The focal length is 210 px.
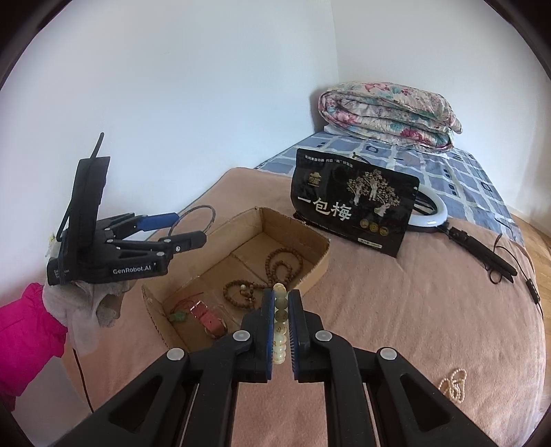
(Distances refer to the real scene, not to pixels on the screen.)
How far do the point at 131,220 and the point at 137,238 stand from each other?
281 millimetres

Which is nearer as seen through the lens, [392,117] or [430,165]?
[430,165]

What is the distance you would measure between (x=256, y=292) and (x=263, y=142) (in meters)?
0.62

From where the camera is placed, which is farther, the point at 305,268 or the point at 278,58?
the point at 278,58

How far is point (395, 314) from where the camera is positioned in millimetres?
264

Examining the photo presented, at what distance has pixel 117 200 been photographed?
373mm

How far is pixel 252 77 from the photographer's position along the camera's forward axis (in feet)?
1.86

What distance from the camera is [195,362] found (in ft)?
0.22

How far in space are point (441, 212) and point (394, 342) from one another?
34.1 cm

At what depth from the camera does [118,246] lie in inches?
6.07

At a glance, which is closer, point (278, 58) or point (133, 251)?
point (133, 251)

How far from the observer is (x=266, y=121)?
0.71 m

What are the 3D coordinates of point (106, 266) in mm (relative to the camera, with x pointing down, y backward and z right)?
(22, -128, -136)

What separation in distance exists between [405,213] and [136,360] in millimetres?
494

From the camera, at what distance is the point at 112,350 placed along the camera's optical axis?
0.24 m

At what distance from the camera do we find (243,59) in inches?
19.62

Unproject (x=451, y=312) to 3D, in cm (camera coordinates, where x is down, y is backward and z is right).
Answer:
(12.0, -24.0, 28.2)
